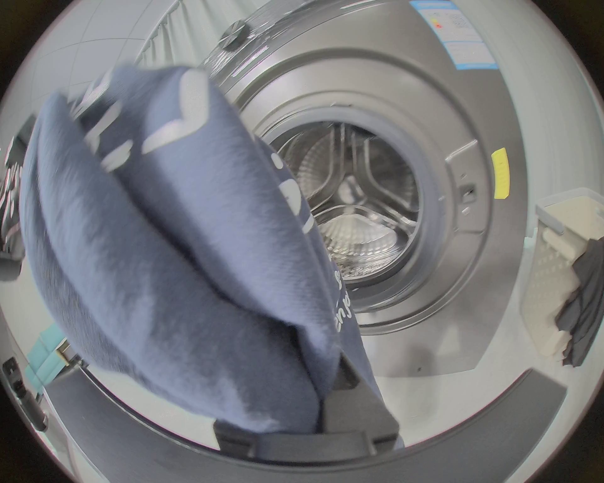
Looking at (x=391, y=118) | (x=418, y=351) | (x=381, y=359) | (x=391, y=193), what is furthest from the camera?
(x=391, y=193)

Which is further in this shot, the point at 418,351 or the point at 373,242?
the point at 373,242

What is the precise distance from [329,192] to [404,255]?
30.8 centimetres

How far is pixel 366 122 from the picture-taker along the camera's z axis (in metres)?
0.150

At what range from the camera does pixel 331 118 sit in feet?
0.529

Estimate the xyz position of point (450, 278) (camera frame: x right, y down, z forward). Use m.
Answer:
(0.210, 0.054, 0.180)

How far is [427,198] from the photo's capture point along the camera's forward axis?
0.519 ft

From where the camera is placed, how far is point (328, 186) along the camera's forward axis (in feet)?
1.595

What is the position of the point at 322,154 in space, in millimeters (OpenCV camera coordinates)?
(61, -260, 457)

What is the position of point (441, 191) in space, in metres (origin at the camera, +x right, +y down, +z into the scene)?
(0.159, -0.056, 0.147)

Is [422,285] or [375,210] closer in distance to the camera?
[422,285]

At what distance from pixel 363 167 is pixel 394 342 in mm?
436

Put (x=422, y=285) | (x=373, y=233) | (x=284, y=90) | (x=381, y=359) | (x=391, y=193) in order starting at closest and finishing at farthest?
(x=284, y=90) < (x=422, y=285) < (x=381, y=359) < (x=391, y=193) < (x=373, y=233)

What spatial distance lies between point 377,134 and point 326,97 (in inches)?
2.96

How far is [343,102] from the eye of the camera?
0.490 feet

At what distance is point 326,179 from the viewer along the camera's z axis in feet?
1.571

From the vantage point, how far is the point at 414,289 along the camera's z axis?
0.209 metres

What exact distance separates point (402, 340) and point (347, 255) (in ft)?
1.062

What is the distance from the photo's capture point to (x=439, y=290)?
19.4cm

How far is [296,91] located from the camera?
162mm

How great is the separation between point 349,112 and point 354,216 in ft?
1.236

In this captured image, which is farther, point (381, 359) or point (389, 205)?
point (389, 205)

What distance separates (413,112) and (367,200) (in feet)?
1.128
